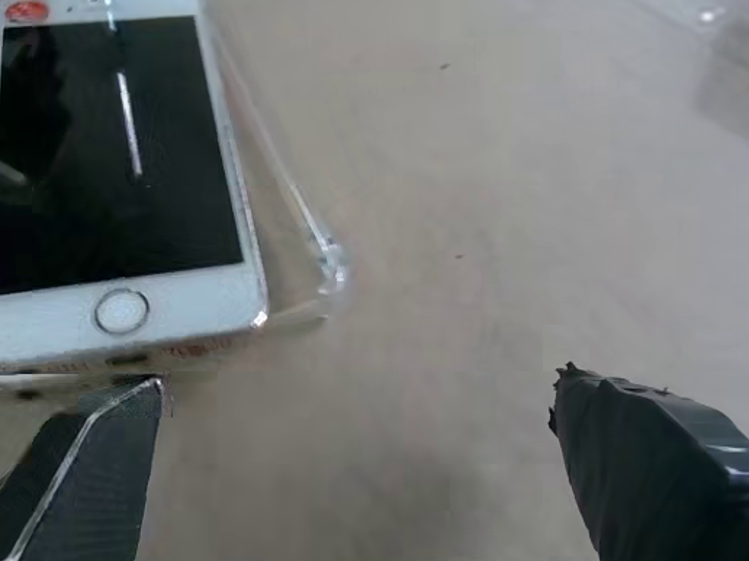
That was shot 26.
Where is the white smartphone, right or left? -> left
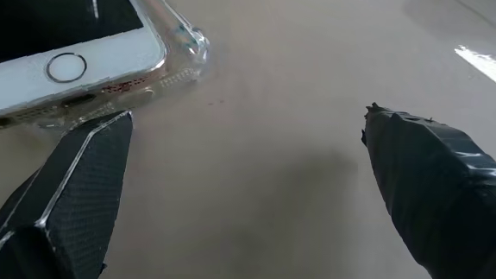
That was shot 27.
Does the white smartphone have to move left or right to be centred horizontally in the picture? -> right
